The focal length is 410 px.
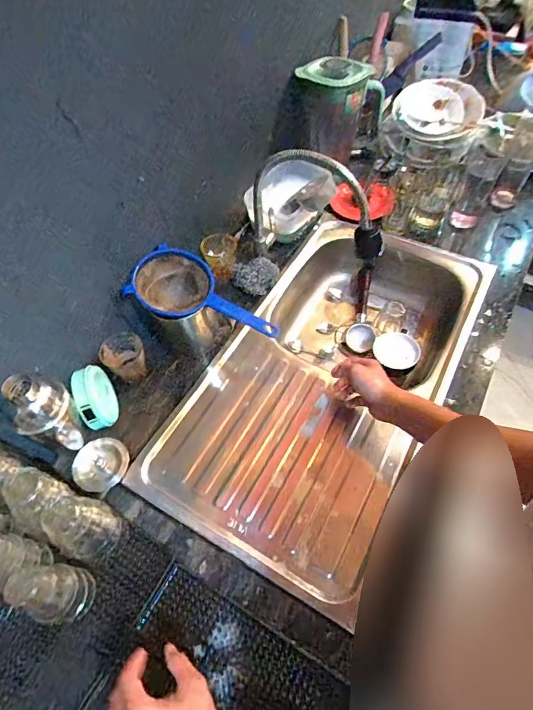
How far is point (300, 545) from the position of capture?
1.960 feet

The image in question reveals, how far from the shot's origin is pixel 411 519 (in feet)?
2.029

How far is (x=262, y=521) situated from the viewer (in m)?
0.616

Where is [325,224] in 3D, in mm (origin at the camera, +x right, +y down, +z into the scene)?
(140, -310, 983)

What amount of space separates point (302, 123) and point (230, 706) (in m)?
1.104

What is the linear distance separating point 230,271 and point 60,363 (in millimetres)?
375

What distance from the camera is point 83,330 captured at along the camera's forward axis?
2.319 ft

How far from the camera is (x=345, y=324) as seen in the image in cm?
98.5

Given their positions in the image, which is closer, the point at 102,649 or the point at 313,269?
the point at 102,649

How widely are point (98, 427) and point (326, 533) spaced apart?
1.277 feet

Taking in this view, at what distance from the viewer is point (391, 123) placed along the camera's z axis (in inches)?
40.22

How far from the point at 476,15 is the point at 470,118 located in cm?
50.2

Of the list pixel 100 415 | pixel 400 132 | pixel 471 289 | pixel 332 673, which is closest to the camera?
pixel 332 673

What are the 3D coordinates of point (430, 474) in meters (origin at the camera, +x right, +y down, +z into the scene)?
(0.248, 0.181, 0.623)

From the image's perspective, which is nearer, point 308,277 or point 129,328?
point 129,328

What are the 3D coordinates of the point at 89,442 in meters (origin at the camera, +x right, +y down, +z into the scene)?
(-0.294, 0.145, 0.688)

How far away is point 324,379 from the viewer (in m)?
0.755

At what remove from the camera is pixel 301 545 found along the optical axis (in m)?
0.597

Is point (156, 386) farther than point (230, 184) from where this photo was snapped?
No

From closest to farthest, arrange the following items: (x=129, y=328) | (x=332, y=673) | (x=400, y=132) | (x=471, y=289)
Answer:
1. (x=332, y=673)
2. (x=129, y=328)
3. (x=471, y=289)
4. (x=400, y=132)

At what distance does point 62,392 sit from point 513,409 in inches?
71.19

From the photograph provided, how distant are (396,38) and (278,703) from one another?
160.9 cm

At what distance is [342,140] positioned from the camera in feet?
3.511
